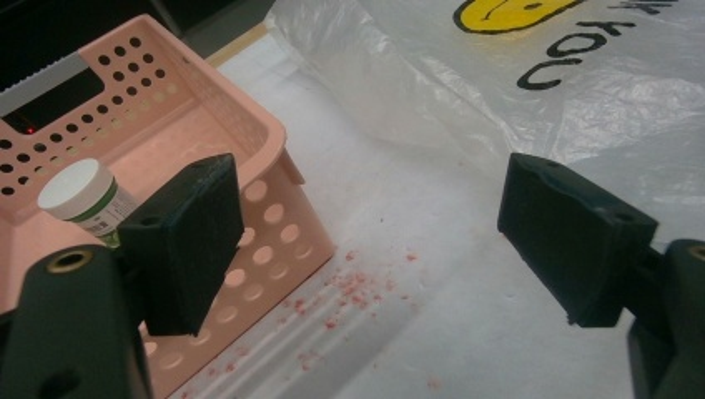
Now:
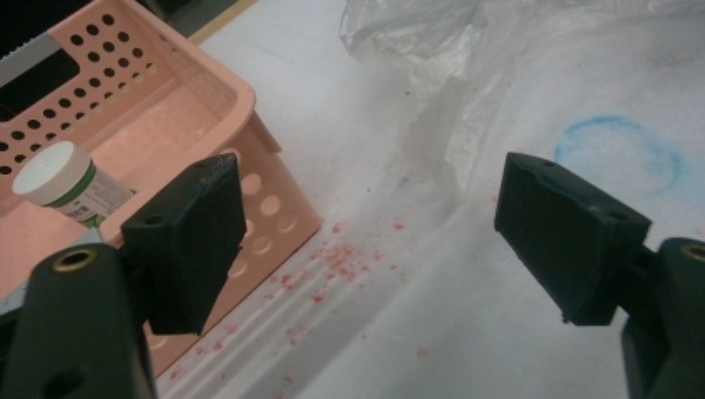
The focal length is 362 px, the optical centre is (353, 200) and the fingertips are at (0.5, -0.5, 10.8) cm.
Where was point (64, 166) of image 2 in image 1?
[89, 183]
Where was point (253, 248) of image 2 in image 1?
[270, 273]
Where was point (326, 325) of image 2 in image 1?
[338, 351]
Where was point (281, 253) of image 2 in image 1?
[296, 278]
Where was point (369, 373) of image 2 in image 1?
out of view
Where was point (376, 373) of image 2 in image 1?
out of view
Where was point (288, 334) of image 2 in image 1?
[300, 360]
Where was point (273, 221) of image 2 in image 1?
[291, 248]
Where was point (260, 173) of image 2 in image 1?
[283, 203]
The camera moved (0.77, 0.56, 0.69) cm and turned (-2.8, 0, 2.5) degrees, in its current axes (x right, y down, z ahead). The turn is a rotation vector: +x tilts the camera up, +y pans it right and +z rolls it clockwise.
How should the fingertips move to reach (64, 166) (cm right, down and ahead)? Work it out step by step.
In image 1: (89, 183)
Lens distortion: small
Without the rotation = (89, 183) rotated by (2.8, 0, -2.5) degrees = (87, 177)
Disparity in x = 87 - 64 = 23 px
Pixels from centre = 87 - 353 = -266 px
Depth = (focal length · move right - pixels from centre · move ahead) / disparity = (362 · 0.77 - (-266) · 0.69) / 23 = (278.74 - (-183.54)) / 23 = 462.28 / 23 = 20.1 cm
Right of the camera ≈ -16.2 cm
Down from the camera ≈ -1.9 cm
Offset = (right, down, depth) - fingertips = (-16.2, -1.9, 20.1) - (0.5, -0.5, 10.8) = (-16.7, -1.4, 9.3) cm
Between the fingers? no
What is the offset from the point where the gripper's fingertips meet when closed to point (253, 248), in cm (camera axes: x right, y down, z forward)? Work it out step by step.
In image 1: (270, 273)
Lens distortion: small
Without the rotation = (270, 273) rotated by (2.8, 0, -2.5) degrees = (274, 258)
Disparity in x = 274 - 253 = 21 px
Pixels from centre = 274 - 353 = -79 px
Depth = (focal length · move right - pixels from centre · move ahead) / disparity = (362 · 0.77 - (-79) · 0.69) / 21 = (278.74 - (-54.51)) / 21 = 333.25 / 21 = 15.9 cm
Right of the camera = (x - centre x) · depth / focal length = (253 - 353) · 15.9 / 362 = -4.4 cm
Down from the camera = (y - centre y) · depth / focal length = (248 - 200) · 15.9 / 362 = 2.1 cm
Offset = (right, down, depth) - fingertips = (-4.4, 2.1, 15.9) - (0.5, -0.5, 10.8) = (-4.9, 2.6, 5.1) cm
Between the fingers? no
